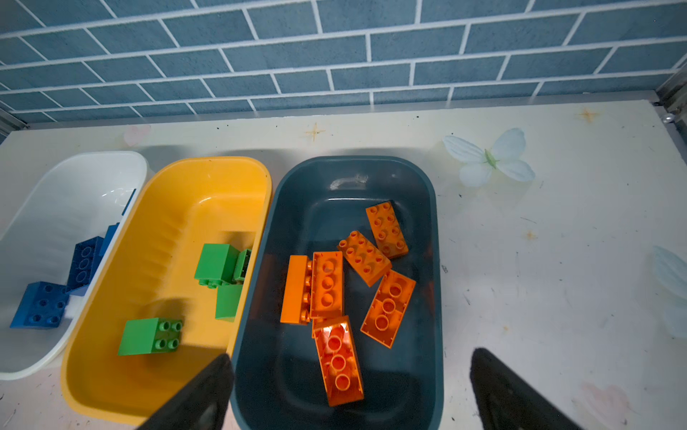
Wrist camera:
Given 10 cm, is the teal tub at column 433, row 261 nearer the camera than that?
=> No
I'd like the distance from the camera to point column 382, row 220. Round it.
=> It's about 29 cm away.
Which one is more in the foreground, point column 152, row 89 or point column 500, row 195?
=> I'd say point column 500, row 195.
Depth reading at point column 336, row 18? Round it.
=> About 31 cm from the camera.
